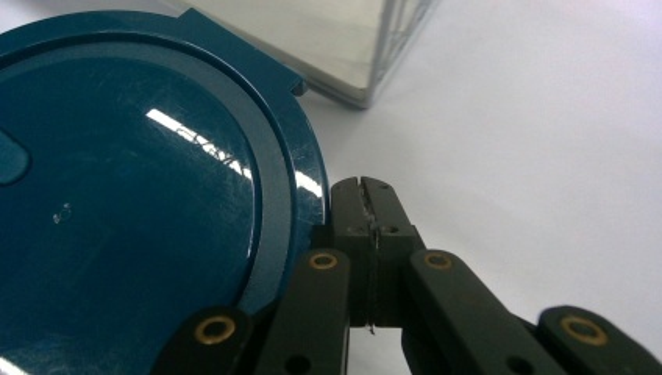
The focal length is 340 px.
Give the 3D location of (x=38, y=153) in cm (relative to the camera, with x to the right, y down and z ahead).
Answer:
(-7.9, -0.9, 9.1)

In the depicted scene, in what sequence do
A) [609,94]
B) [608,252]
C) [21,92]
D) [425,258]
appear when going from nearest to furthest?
1. [425,258]
2. [21,92]
3. [608,252]
4. [609,94]

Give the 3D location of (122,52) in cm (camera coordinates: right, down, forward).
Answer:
(-6.2, -4.0, 10.1)

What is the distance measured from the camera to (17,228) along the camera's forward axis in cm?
8.6

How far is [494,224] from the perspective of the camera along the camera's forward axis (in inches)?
6.57

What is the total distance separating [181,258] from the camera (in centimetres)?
8.6

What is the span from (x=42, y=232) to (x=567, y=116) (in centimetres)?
23.3

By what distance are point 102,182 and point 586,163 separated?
0.704 ft

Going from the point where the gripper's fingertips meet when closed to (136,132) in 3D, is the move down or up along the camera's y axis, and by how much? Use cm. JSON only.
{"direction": "up", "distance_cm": 2.2}

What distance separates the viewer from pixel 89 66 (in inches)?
3.86

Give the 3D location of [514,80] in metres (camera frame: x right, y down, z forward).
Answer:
(0.105, -0.061, 0.193)

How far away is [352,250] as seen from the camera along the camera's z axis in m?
0.078

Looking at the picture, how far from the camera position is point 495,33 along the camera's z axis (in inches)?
8.00

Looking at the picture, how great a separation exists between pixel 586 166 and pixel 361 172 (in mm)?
119

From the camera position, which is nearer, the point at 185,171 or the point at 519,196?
the point at 185,171

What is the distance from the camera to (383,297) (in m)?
0.077

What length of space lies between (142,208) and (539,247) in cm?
17.0

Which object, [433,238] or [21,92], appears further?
[433,238]

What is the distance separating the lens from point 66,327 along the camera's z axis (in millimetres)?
81

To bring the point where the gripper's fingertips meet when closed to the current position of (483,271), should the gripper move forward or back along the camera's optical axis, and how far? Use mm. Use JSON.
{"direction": "forward", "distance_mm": 47}

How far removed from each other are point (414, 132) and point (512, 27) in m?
0.097

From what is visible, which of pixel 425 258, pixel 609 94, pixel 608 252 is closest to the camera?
pixel 425 258

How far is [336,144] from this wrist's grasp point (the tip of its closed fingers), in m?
0.073

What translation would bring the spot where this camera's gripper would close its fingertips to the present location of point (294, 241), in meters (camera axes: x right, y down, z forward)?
(-0.018, 0.008, -0.024)

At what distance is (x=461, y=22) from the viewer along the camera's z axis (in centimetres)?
20.5

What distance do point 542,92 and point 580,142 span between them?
34 millimetres
